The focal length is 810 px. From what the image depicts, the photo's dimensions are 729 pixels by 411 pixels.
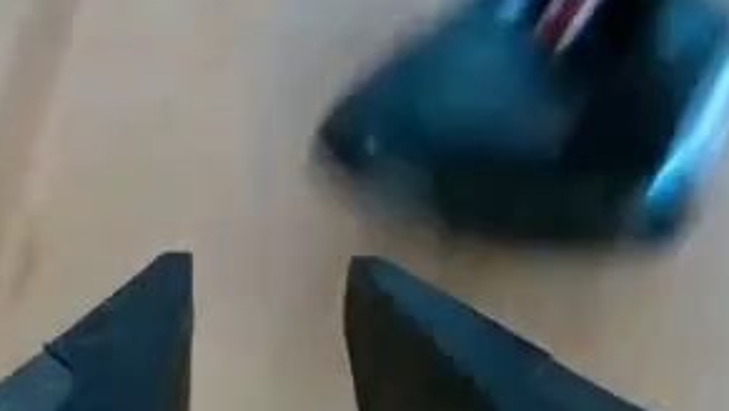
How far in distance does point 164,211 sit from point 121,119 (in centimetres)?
2.7

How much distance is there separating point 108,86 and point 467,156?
8.9 cm

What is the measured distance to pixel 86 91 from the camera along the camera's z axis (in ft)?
0.632

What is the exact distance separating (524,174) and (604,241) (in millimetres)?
23

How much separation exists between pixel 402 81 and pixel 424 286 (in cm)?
8.9

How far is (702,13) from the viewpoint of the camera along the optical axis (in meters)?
0.183

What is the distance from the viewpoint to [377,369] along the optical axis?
0.312 feet

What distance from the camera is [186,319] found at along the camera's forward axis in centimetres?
8.8

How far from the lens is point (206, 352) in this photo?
0.174 meters

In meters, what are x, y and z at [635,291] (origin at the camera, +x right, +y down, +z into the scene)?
(0.058, 0.019, 0.196)

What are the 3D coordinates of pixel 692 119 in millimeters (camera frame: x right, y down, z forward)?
(62, -17, 173)

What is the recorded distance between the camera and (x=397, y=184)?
17.8 centimetres

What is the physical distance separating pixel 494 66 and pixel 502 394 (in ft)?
0.376

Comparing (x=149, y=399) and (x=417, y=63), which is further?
(x=417, y=63)

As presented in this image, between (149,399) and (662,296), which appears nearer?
(149,399)

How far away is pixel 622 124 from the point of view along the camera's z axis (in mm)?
171

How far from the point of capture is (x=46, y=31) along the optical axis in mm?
198

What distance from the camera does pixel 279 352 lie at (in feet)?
0.580

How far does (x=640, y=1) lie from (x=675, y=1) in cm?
1.0

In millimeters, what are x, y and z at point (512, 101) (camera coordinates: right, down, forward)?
(29, -21, 173)

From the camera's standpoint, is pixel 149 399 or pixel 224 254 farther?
pixel 224 254
